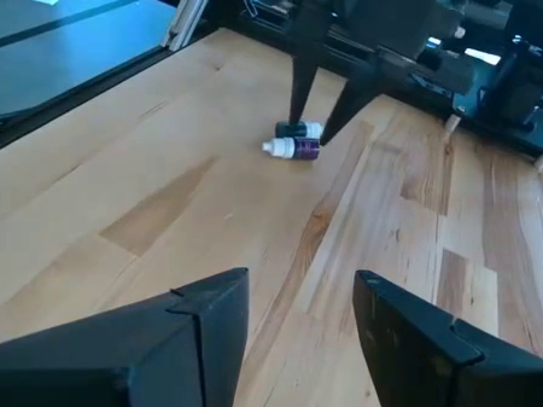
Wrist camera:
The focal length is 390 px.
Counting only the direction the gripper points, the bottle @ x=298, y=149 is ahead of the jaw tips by 23.2 centimeters.
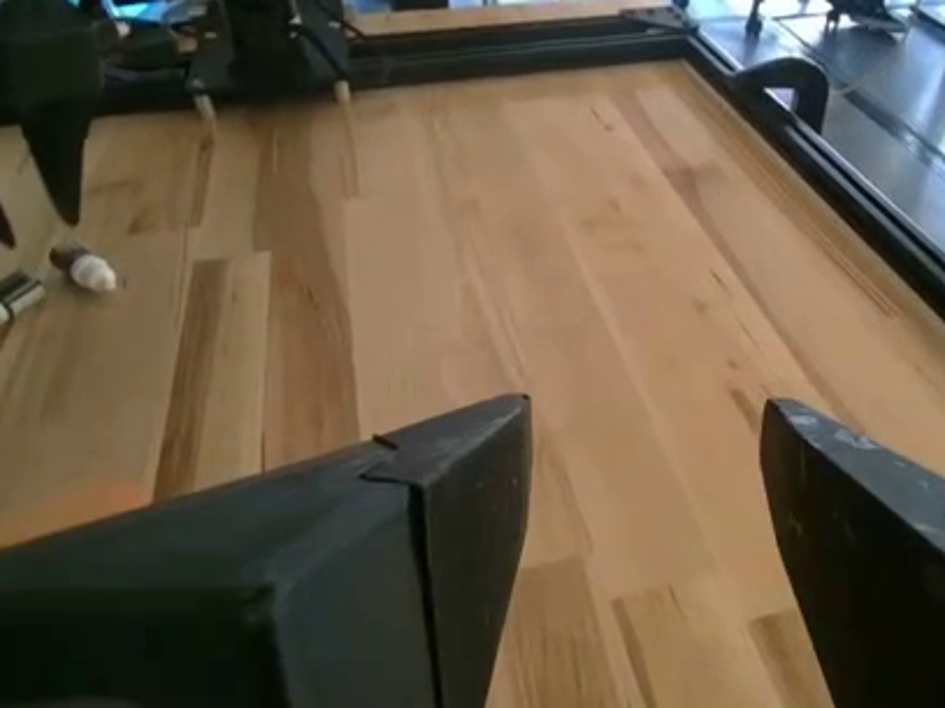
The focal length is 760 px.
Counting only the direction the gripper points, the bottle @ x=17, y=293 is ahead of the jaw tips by 28.4 centimeters.
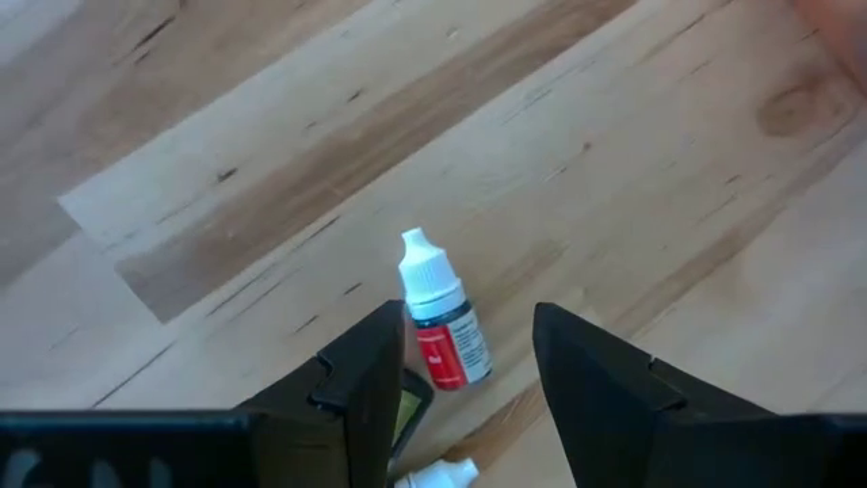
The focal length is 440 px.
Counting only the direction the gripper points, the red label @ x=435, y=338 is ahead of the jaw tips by 1.3 centimeters.
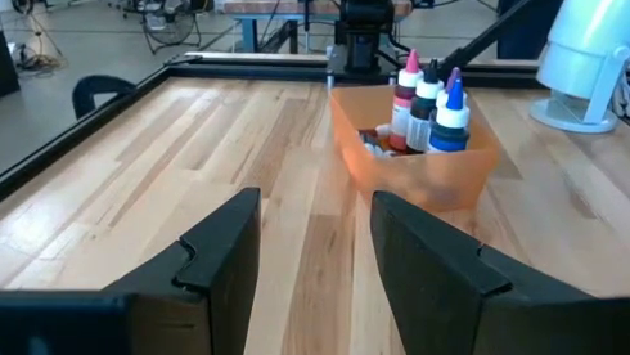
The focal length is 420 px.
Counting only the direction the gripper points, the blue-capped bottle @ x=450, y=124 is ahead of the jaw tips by 26.1 centimeters.
